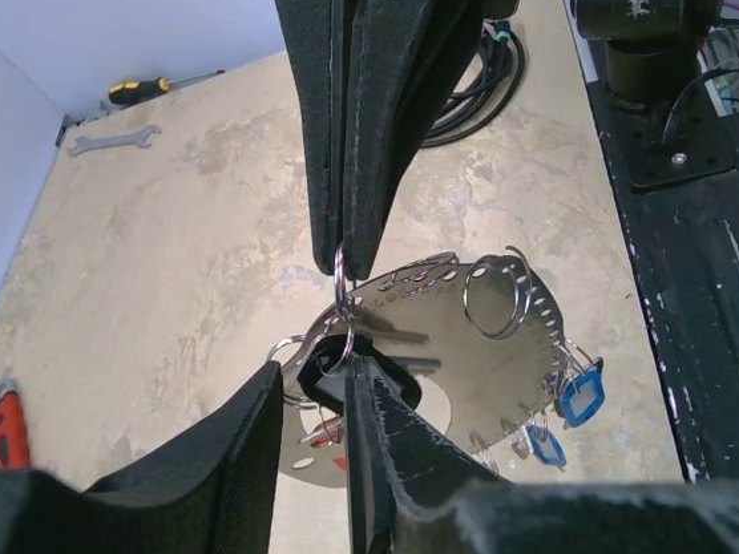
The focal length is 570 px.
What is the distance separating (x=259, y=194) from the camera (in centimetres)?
59.9

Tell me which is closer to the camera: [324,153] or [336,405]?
[324,153]

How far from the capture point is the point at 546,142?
1.613ft

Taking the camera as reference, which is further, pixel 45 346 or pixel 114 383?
pixel 45 346

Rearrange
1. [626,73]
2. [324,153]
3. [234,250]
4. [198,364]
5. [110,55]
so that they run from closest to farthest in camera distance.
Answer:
[324,153]
[626,73]
[198,364]
[234,250]
[110,55]

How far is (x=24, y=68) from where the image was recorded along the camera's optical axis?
0.819 metres

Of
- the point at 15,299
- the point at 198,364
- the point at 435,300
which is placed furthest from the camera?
the point at 15,299

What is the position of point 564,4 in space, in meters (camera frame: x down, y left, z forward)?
(-0.272, -0.194, 0.570)

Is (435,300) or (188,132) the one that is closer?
(435,300)

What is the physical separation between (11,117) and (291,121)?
0.455m

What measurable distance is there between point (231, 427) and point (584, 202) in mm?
410

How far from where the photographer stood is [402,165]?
14.6 cm

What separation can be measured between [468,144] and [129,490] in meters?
0.496

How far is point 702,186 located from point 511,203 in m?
0.136

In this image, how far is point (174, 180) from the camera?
2.203 feet

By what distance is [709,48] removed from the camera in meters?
0.462

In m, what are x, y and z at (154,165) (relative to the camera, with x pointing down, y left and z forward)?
(-0.140, 0.269, 0.704)

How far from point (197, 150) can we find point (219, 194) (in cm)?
9.6

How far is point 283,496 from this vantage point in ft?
1.373

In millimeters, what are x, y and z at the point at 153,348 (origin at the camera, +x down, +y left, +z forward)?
(69, 209, 546)

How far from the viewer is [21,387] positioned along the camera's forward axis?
1.942ft

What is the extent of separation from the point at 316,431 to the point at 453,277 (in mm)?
64

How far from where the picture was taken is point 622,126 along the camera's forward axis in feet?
1.496
